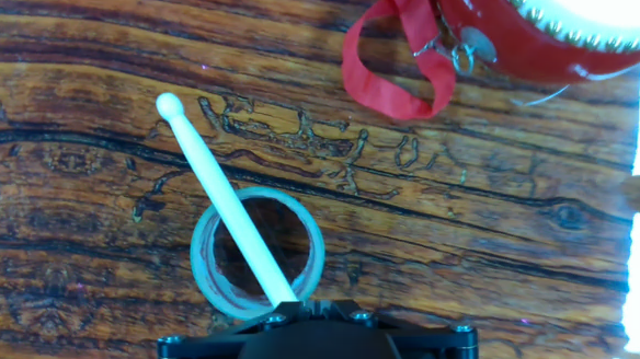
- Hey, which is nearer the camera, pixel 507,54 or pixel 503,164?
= pixel 507,54
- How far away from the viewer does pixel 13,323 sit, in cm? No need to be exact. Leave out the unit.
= 36
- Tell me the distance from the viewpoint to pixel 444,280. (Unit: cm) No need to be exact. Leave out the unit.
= 38
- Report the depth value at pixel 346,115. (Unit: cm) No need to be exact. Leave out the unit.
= 38
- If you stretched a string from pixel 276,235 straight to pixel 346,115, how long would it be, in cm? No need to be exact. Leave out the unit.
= 11
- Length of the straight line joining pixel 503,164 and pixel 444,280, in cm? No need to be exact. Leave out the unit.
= 10
